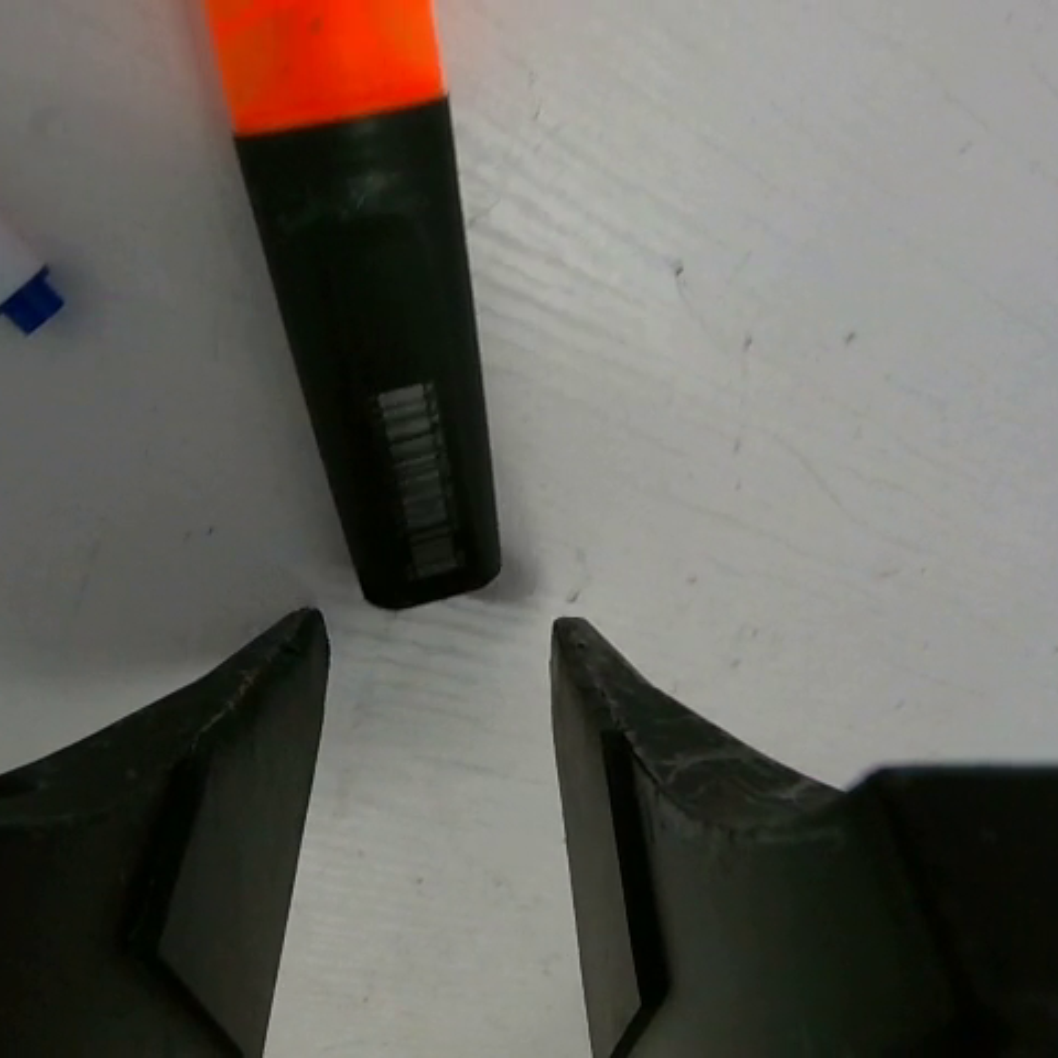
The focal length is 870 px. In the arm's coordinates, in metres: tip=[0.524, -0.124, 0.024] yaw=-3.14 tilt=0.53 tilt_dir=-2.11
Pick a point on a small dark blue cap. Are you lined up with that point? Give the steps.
Small dark blue cap: at (34, 303)
Going straight down, the gripper lands at: (425, 615)
Error right in the picture: about -0.053 m
Error up in the picture: about 0.059 m
Picture right, in the arm's axes = (cos(yaw), sin(yaw)) = (cos(-3.14), sin(-3.14)) = (-1.000, -0.002)
Picture up, in the arm's axes = (-sin(yaw), cos(yaw)) = (0.002, -1.000)
Move = error right * picture right + error up * picture up = -0.053 * (-1.000, -0.002) + 0.059 * (0.002, -1.000) = (0.053, -0.059) m
Target = tip + move = (0.524, -0.124) + (0.053, -0.059) = (0.577, -0.183) m
Distance to move = sqrt(0.053^2 + (-0.059)^2) = 0.079 m
Lined up (within 0.02 m)? 0.079 >= 0.02, so no
